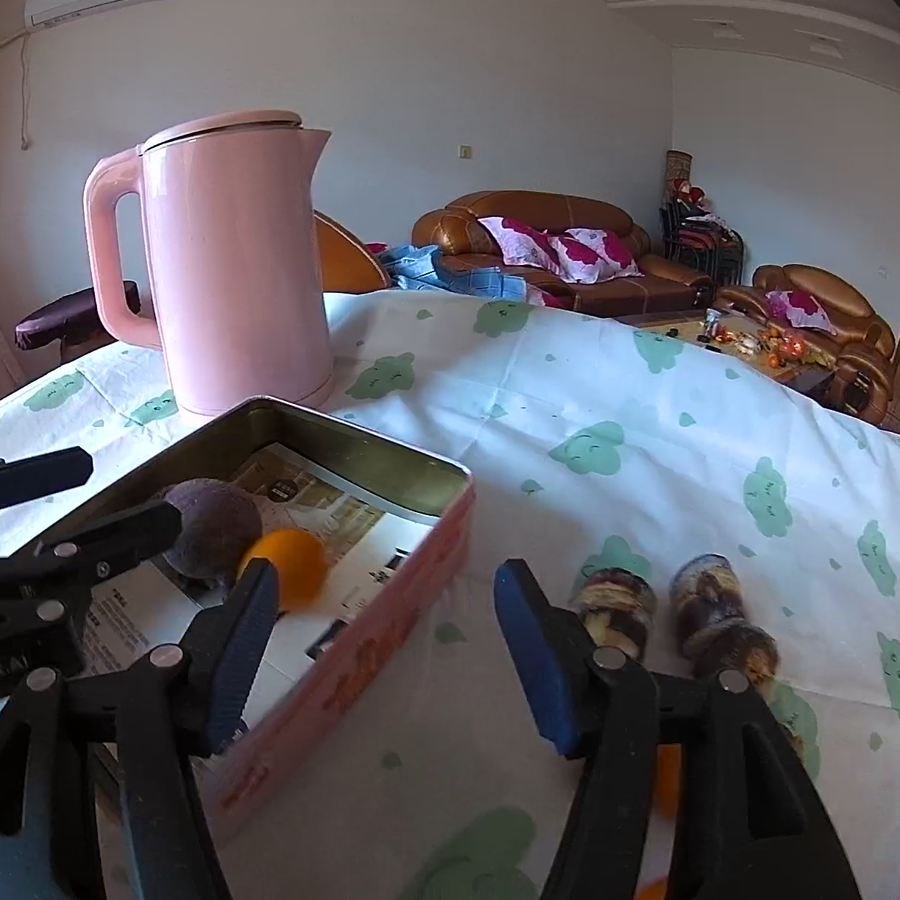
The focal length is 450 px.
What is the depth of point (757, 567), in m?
0.193
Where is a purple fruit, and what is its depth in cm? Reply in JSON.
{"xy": [220, 527], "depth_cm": 18.5}
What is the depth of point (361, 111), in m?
2.011
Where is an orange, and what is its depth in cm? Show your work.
Position in the image: (288, 555)
Edge pixels: (262, 537), (319, 596)
Size in pixels = √((319 − 262)² + (596 − 537)²) = 82 px
Actual size ≈ 3.6 cm
Distance = focal length × actual size ÷ size in pixels = 450 × 3.6 ÷ 82 = 19.8 cm
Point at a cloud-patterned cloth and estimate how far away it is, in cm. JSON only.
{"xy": [600, 415], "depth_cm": 30.7}
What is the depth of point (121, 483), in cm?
20.3
